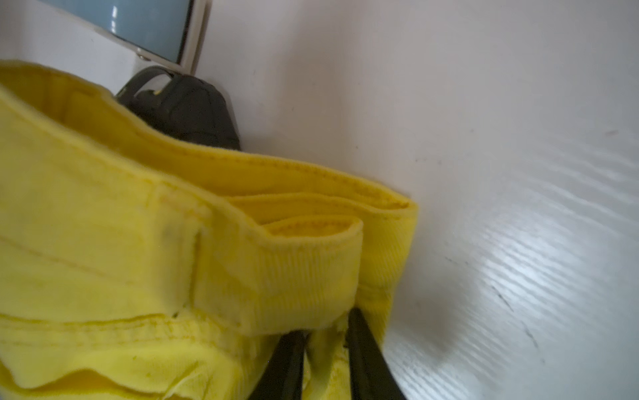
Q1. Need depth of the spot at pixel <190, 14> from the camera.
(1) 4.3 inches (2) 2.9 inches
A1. 1

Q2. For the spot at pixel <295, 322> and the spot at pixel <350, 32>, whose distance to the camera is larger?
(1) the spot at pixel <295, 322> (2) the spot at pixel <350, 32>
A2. 2

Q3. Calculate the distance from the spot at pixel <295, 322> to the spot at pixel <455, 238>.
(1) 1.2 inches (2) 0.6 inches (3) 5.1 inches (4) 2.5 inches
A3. 4

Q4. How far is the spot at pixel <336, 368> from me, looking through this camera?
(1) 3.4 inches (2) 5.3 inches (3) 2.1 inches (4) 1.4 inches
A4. 1

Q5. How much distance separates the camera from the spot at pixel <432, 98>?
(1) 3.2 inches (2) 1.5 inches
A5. 1

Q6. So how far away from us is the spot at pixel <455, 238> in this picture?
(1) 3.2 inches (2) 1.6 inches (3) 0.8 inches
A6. 1

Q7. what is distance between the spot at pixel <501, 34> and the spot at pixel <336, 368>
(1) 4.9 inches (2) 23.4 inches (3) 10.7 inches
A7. 1

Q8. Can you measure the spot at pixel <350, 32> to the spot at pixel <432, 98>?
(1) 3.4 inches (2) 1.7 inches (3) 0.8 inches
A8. 2

